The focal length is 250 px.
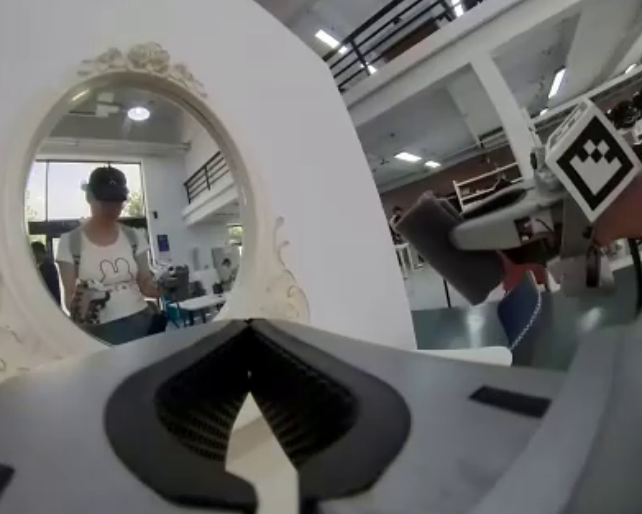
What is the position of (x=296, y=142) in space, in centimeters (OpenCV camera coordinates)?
(-6.7, -37.1, 74.8)

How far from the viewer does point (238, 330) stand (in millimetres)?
102

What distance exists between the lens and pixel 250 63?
642 millimetres

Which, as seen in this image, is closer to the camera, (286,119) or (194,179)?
(194,179)

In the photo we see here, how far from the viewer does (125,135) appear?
0.363 m

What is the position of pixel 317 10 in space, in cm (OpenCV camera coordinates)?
(27.9, -442.2, 321.8)

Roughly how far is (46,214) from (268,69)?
838 mm

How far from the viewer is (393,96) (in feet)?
8.646

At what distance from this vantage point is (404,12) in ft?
7.524

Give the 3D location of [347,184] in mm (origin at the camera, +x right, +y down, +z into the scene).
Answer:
(111, -278, 966)

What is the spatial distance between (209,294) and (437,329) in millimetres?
2522

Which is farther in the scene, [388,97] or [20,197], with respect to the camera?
[388,97]

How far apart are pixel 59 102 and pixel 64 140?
0.243 feet

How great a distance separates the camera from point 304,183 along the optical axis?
0.739m

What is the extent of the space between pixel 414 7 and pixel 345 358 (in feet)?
13.518

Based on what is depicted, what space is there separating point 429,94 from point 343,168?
260.7 centimetres

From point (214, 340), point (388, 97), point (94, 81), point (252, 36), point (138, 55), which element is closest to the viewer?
point (214, 340)

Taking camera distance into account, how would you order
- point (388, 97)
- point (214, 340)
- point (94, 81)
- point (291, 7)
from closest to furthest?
point (214, 340) < point (94, 81) < point (388, 97) < point (291, 7)

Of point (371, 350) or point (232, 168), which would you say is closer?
point (371, 350)

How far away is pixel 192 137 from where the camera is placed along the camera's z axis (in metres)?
0.494

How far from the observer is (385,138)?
417.0 centimetres

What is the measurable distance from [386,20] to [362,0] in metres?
1.357

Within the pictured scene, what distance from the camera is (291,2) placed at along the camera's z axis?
2.986 meters
